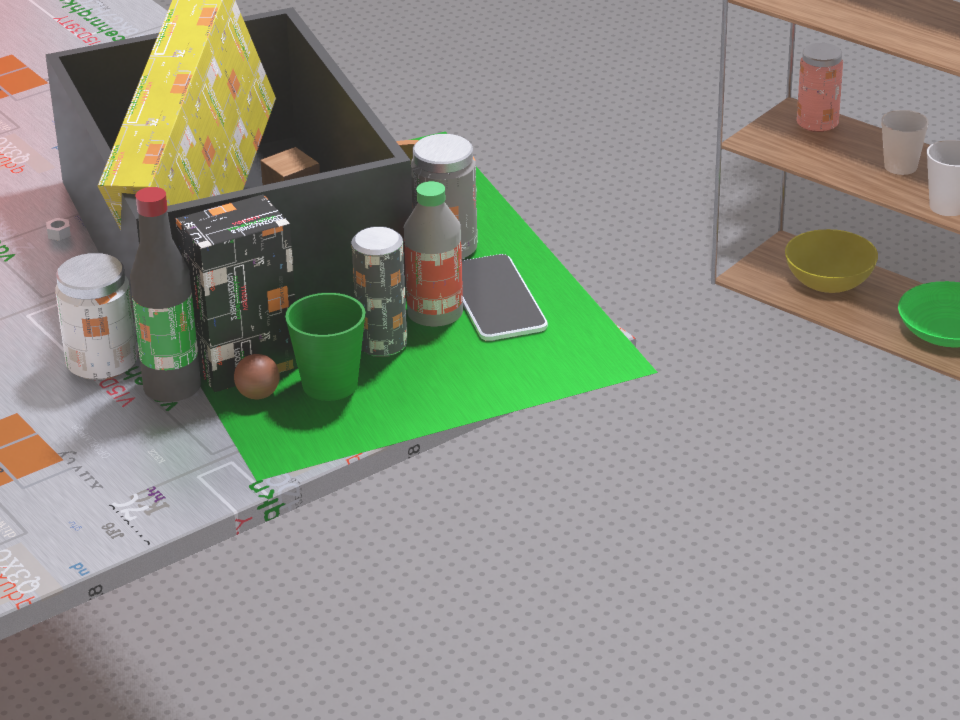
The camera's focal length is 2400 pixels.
Where along the depth axis is the point at (848, 475), counting from the camera (m)? Format: JSON -> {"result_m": 3.92}
How much is the distance from the nut @ (58, 229) to the bottle @ (433, 259) (m)? Format: JSON -> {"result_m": 0.48}
For this image, is the camera closer to the nut @ (58, 229) or not, when compared with the point at (507, 466)? Format: JSON -> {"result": true}
Compute the depth of the point at (930, 493) in camera coordinates. Measure in m. Format: JSON -> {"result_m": 3.88}
